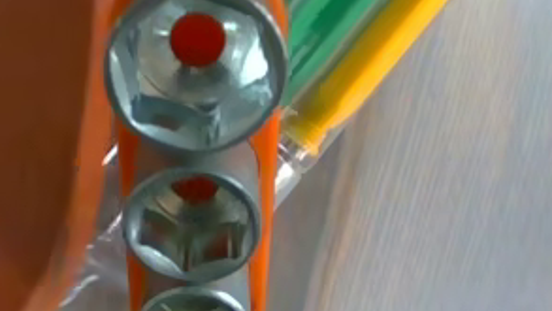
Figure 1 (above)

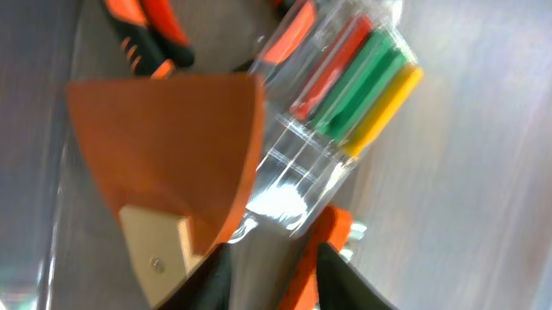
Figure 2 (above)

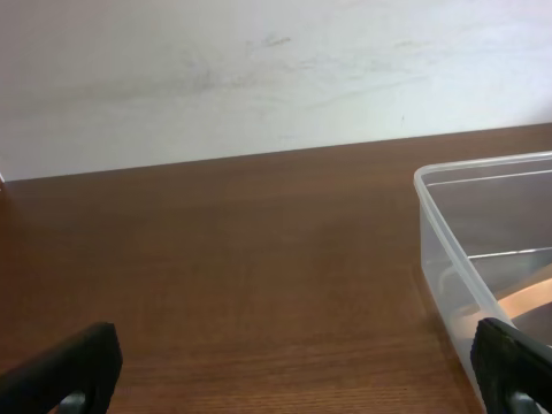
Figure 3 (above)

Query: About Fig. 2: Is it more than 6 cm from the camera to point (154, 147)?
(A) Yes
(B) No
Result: A
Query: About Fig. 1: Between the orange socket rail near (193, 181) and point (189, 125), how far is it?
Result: 0.9 cm
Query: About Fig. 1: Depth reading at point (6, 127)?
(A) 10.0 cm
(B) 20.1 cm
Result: A
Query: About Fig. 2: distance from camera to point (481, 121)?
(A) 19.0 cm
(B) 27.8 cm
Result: A
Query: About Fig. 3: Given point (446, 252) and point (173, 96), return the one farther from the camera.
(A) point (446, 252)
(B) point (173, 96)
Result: B
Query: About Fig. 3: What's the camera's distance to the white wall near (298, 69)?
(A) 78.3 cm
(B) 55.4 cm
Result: B
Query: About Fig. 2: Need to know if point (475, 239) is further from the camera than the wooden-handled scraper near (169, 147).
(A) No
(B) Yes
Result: B
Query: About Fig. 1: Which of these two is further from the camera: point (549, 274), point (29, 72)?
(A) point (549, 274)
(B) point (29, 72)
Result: A
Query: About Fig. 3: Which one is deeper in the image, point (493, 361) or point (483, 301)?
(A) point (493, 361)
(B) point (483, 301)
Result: B
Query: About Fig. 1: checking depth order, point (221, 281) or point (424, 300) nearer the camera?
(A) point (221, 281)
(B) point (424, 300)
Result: A
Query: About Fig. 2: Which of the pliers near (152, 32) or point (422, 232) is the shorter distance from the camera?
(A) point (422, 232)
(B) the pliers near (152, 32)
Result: B
